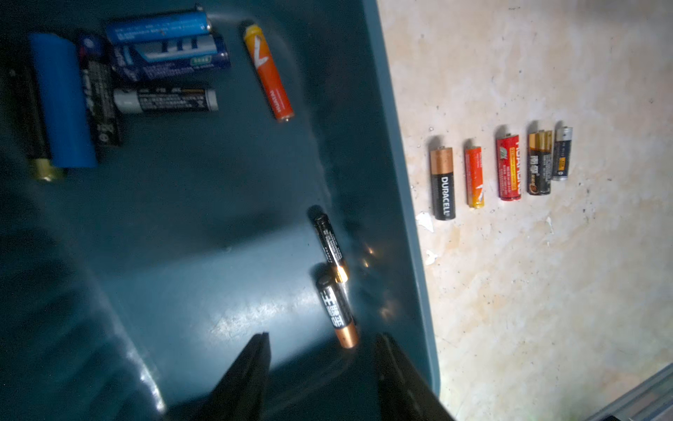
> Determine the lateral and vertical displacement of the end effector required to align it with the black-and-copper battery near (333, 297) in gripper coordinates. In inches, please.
Shift 0.1 inches to the right and 1.1 inches down.
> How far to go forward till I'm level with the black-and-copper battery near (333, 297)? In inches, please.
2.0 inches in the pointing direction.
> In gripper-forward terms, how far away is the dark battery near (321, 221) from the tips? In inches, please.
Roughly 2.6 inches ahead of the tips.
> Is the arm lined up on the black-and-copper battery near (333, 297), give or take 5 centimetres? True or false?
True.
